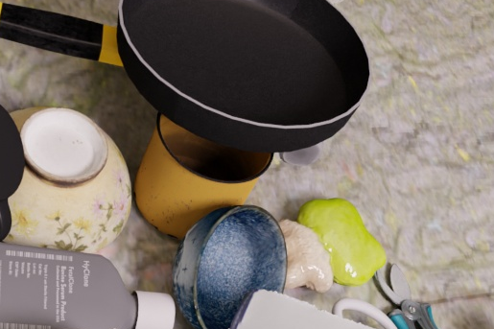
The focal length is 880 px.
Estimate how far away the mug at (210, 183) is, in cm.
75.8
